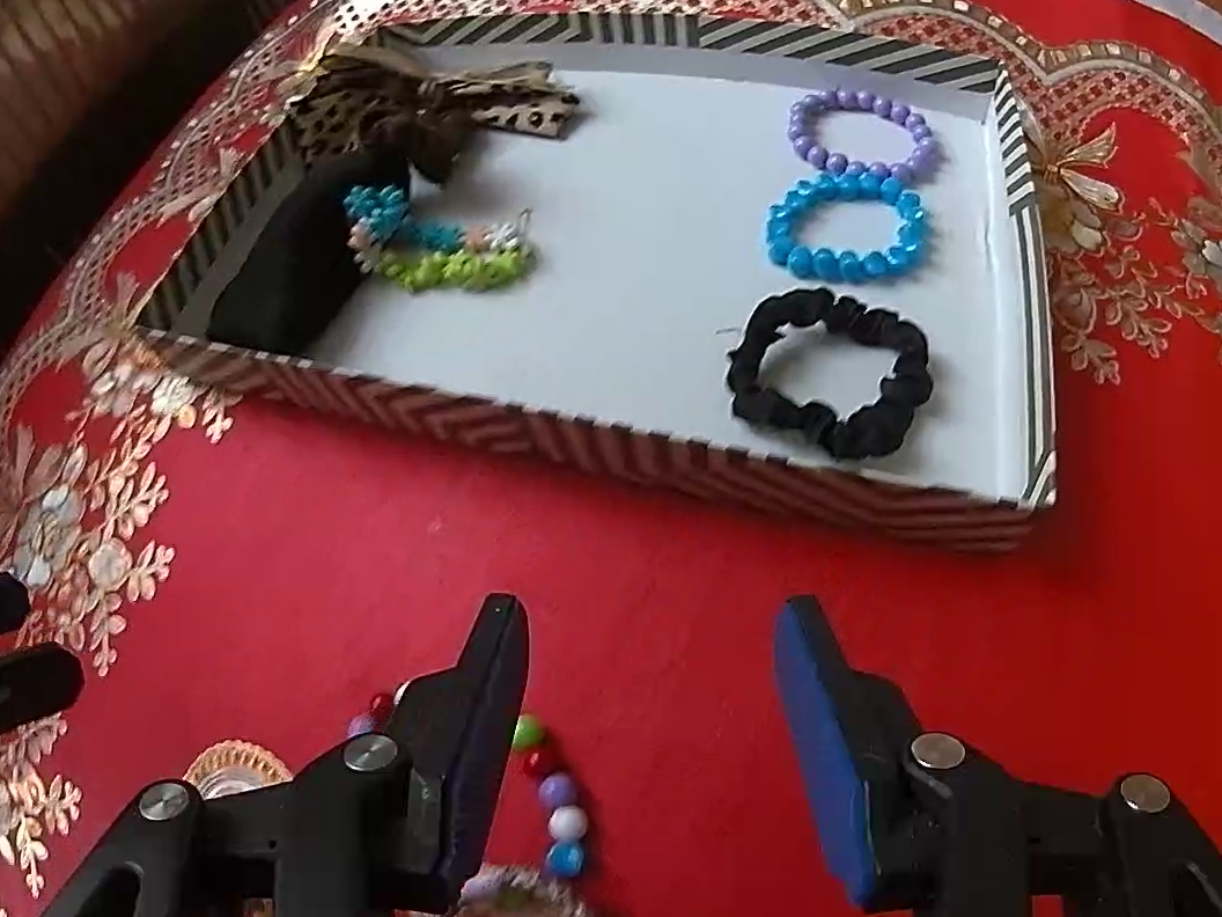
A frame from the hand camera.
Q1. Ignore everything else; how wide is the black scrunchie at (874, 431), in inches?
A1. 2.3

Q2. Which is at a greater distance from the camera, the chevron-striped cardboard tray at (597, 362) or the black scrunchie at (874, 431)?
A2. chevron-striped cardboard tray

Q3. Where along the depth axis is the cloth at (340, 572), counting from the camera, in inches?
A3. 8.3

